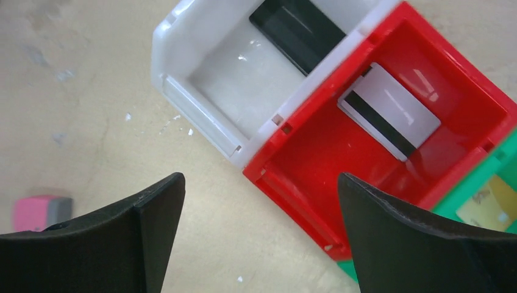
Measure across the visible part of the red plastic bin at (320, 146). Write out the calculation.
Actual size ≈ 17.7 cm
Edge pixels: (300, 226), (464, 58)
Size in pixels = √((464 − 300)² + (226 − 58)²) = 235 px
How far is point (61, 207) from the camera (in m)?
0.28
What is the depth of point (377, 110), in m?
0.27
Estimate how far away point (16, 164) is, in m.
0.30
